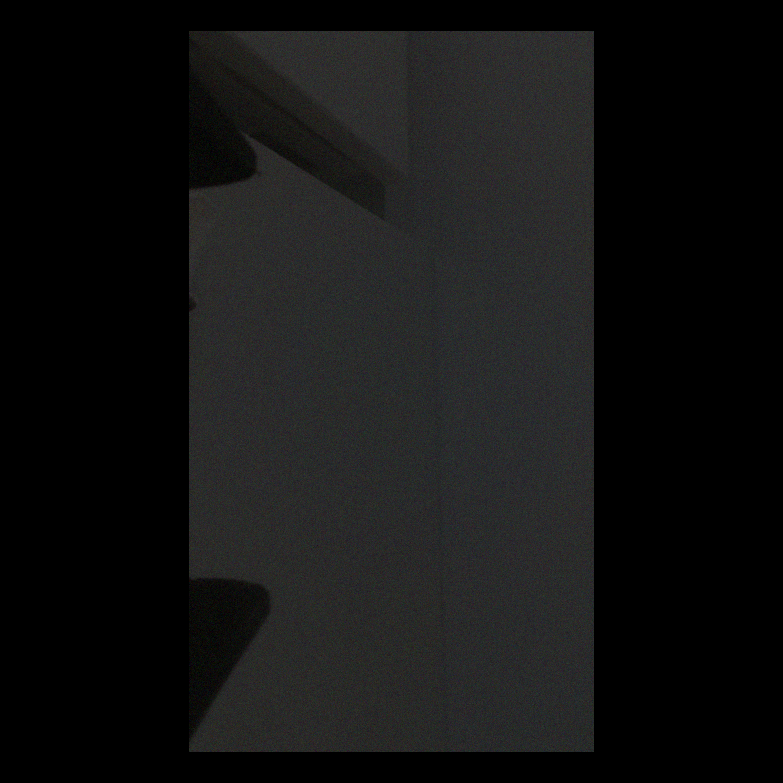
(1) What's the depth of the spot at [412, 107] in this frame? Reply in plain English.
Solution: From the viewpoint of this photo, the spot at [412, 107] is 688 mm away.
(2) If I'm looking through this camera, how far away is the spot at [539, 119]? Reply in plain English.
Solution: The estimated depth of the spot at [539, 119] from the camera is 618 mm.
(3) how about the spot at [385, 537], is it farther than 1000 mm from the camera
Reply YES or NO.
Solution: NO.
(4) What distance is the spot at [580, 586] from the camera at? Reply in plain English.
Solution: From the lens, the spot at [580, 586] is about 570 mm away.
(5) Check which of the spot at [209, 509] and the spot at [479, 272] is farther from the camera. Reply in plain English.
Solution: Looking at the spot at [209, 509] and the spot at [479, 272], the one further back is the spot at [479, 272].
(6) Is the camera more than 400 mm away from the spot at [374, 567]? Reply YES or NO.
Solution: YES.
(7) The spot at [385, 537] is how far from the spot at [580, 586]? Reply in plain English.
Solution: Between the spot at [580, 586] and the spot at [385, 537], the distance is 177 mm.
